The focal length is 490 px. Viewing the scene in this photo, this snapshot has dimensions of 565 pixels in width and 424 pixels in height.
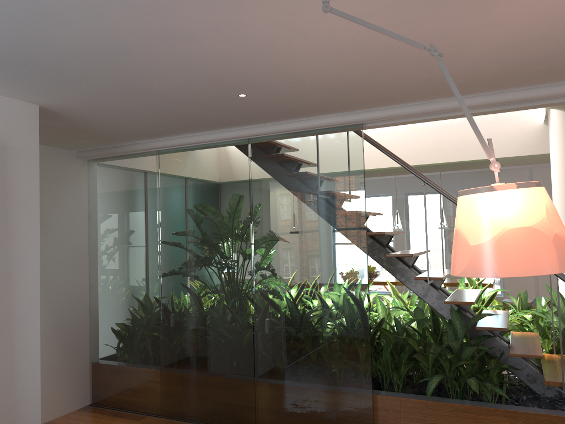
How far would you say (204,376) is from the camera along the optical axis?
156 inches

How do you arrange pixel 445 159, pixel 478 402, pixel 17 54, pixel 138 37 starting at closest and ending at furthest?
pixel 138 37 < pixel 17 54 < pixel 478 402 < pixel 445 159

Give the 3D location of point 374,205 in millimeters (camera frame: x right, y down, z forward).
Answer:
(1111, -77, 5916)

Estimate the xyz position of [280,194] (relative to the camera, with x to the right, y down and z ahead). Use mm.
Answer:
(-19, -136, 3714)

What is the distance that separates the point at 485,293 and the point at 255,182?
3.09 m

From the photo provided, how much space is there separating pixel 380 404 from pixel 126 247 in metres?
2.53

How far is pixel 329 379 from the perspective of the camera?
3498 millimetres

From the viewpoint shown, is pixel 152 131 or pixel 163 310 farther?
pixel 163 310

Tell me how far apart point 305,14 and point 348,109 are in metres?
1.49

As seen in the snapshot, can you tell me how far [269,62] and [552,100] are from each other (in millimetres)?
1830

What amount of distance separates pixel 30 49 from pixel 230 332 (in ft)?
8.21

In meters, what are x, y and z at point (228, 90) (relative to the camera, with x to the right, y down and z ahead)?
(-0.31, -0.69, 2.79)

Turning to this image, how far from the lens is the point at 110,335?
4.45m

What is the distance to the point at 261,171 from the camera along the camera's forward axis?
3.79 metres

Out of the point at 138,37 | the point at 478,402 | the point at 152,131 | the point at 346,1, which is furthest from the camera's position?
the point at 152,131

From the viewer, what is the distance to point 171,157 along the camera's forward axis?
13.7 feet

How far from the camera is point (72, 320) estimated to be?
174 inches

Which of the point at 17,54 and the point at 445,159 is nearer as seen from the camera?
the point at 17,54

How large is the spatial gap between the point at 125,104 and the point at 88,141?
1289 mm

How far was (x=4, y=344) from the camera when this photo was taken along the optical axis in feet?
8.91

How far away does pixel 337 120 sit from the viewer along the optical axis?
135 inches

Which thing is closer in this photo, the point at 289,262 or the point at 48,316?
the point at 289,262

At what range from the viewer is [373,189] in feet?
19.4
